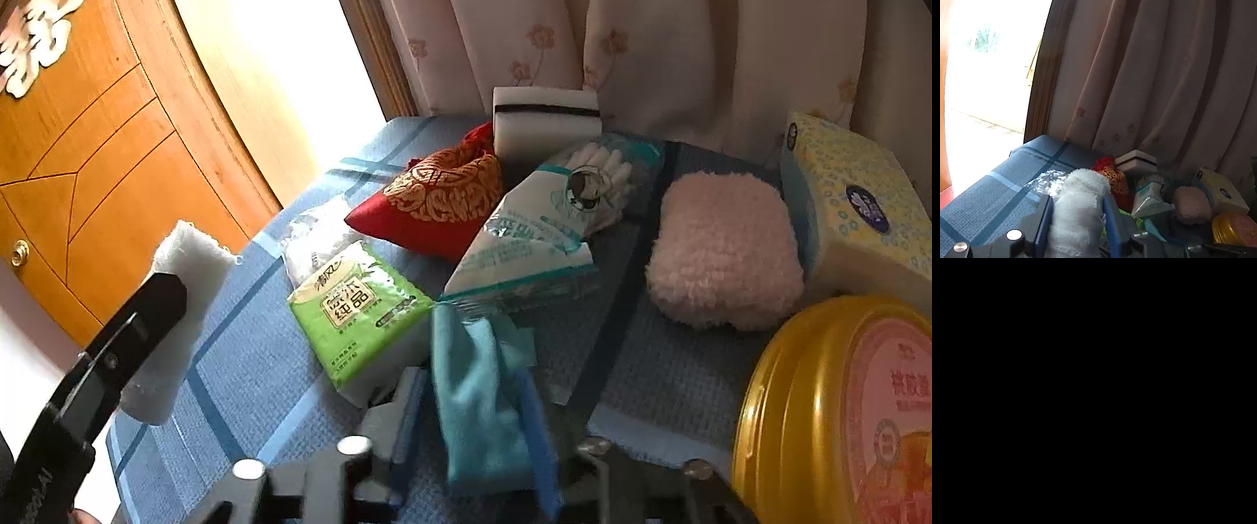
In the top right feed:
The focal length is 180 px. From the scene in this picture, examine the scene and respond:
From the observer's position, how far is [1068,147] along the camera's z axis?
0.360 metres

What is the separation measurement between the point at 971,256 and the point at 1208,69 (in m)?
0.408

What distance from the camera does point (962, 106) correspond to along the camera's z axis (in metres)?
2.259

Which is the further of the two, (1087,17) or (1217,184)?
(1087,17)

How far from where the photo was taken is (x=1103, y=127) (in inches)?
14.35

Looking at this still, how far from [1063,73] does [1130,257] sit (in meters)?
0.387

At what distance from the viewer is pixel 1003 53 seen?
204.4 centimetres

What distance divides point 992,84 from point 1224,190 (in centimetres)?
260.7

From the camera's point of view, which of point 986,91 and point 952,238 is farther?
point 986,91

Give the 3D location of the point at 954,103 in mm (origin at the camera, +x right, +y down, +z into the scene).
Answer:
(-2295, -511, 2268)

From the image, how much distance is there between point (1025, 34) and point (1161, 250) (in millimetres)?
2444

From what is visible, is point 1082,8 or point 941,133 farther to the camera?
point 941,133

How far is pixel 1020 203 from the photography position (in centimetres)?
18.5

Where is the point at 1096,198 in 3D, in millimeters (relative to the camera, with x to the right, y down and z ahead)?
(-1, 43, 109)

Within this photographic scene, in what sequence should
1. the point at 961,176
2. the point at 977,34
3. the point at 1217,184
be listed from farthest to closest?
1. the point at 977,34
2. the point at 961,176
3. the point at 1217,184

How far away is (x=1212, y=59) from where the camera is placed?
0.964 ft

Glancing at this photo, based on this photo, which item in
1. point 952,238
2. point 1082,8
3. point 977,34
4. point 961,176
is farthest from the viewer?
point 977,34

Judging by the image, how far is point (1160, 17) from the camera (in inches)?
10.93

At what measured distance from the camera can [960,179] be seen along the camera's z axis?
107.2 cm

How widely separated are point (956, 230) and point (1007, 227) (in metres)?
0.055

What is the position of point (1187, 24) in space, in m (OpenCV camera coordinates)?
(0.176, -0.209, 0.285)

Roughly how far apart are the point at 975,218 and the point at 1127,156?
0.233 m

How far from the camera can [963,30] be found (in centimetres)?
199.4
